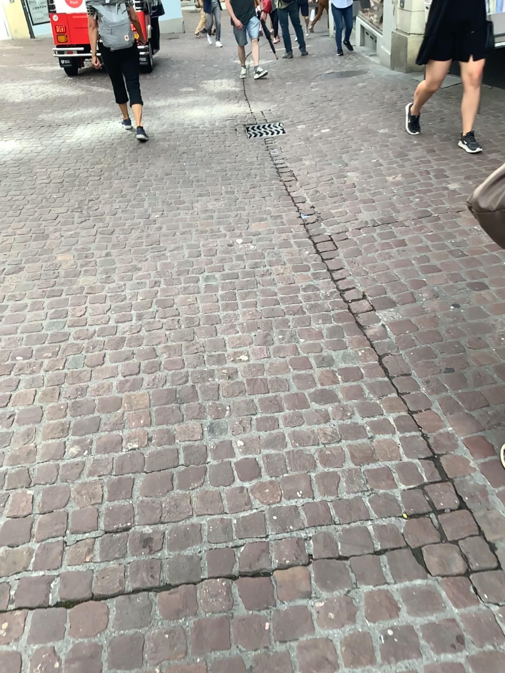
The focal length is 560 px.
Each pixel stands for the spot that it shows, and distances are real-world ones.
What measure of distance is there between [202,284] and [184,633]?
73.0 inches

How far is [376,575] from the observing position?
1525 millimetres

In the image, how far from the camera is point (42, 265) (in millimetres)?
3236

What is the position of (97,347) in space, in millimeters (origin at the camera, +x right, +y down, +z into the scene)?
(-696, 80, 2520)

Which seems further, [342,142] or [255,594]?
[342,142]

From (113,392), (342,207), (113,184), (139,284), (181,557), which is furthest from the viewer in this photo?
(113,184)

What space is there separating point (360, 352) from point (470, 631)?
120 centimetres

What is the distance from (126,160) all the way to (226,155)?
0.88m

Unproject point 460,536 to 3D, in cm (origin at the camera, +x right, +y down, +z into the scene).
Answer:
(61, 60, 162)

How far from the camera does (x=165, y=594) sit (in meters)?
1.51

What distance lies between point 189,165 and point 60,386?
9.60 ft

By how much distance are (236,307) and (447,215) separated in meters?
1.52

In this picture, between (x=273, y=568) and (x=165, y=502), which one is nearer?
(x=273, y=568)

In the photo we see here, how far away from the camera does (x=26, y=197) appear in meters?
4.20

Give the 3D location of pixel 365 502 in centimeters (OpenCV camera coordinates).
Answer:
(36, 54, 174)

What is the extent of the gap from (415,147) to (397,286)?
2282 mm

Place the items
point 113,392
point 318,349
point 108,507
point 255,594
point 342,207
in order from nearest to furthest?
point 255,594, point 108,507, point 113,392, point 318,349, point 342,207

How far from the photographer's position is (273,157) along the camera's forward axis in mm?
4766

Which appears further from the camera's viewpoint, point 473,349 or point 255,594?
point 473,349

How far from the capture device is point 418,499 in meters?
1.73

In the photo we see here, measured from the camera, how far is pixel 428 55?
4082 millimetres

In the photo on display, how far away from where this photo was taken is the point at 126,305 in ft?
9.26

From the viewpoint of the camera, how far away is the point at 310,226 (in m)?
3.50
